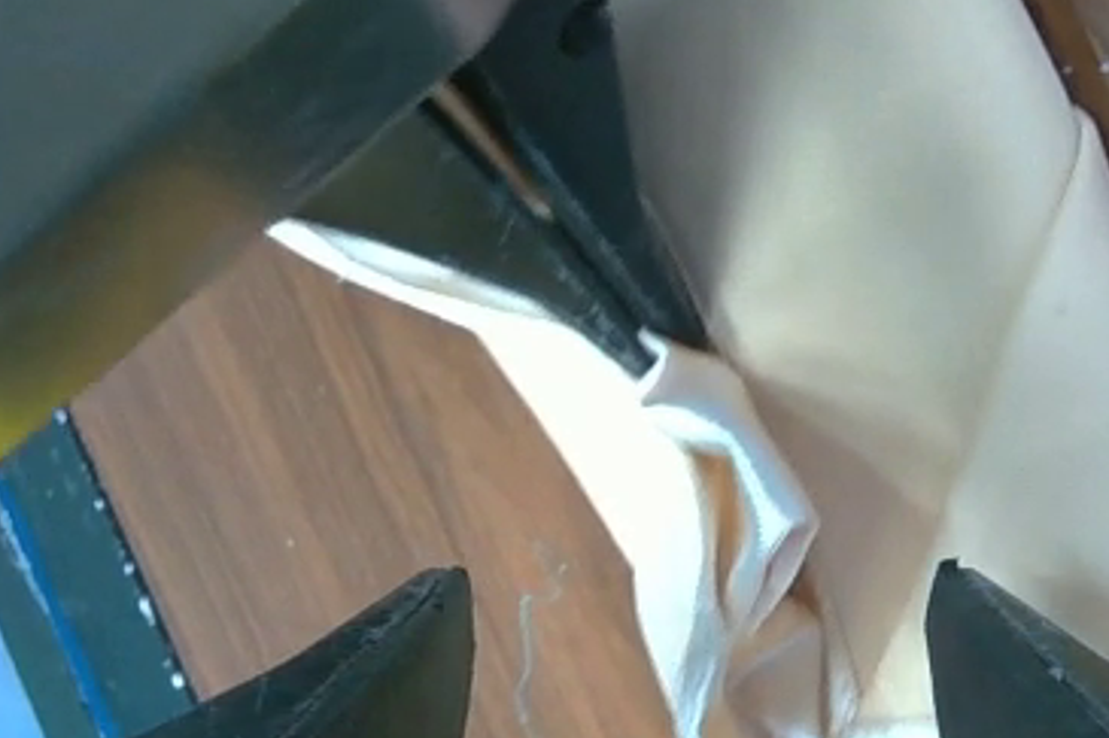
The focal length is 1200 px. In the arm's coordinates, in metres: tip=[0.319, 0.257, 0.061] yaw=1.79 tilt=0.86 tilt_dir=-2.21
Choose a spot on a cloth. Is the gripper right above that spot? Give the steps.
Cloth: at (949, 372)
Going straight down, the gripper lands at: (810, 537)
Error right in the image ≈ 0.011 m
Error up in the image ≈ 0.022 m
Image right, in the arm's axes = (cos(yaw), sin(yaw)) = (cos(1.79), sin(1.79)) = (-0.217, 0.976)
Image up, in the arm's axes = (-sin(yaw), cos(yaw)) = (-0.976, -0.217)
Move = error right × image right + error up × image up = 0.011 × (-0.217, 0.976) + 0.022 × (-0.976, -0.217) = (-0.024, 0.006) m
Target = tip + move = (0.319, 0.257) + (-0.024, 0.006) = (0.295, 0.263) m
Distance to move = √((-0.024)² + 0.006²) = 0.025 m
Lined up (within 0.02 m)? 0.025 ≥ 0.02, so no
